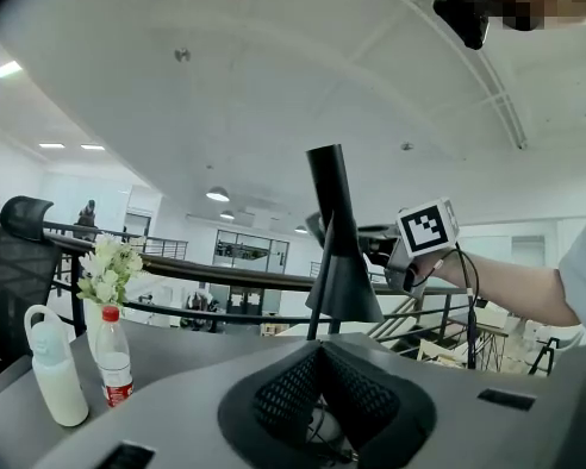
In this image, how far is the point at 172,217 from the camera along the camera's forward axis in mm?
5412

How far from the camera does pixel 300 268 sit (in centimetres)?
726.8

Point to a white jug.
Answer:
(55, 368)

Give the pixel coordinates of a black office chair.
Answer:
(19,255)

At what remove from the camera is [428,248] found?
0.651 ft

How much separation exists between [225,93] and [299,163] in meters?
2.278

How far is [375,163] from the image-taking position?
361.9 centimetres

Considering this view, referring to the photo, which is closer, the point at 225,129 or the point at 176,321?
the point at 225,129

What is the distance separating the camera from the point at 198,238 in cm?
674.0

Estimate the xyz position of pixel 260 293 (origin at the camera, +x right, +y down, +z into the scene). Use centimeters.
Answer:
(-142.2, 246.5, 734.4)

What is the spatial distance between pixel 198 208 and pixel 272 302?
4.675 metres

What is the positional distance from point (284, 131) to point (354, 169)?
1.834 metres

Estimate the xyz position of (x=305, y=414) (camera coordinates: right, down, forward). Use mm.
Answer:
(3, 98, 71)

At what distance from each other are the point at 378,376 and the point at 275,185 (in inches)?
218.79

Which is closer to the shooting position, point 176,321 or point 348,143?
point 348,143

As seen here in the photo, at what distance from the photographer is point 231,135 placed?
3.461 m

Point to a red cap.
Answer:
[111, 314]

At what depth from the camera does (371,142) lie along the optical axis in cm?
307.2

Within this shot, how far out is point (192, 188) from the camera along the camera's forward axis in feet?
17.407

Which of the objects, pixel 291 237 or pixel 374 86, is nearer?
pixel 374 86

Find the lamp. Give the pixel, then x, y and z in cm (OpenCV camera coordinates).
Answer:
(335,248), at (5.8, 1.9, 24.1)
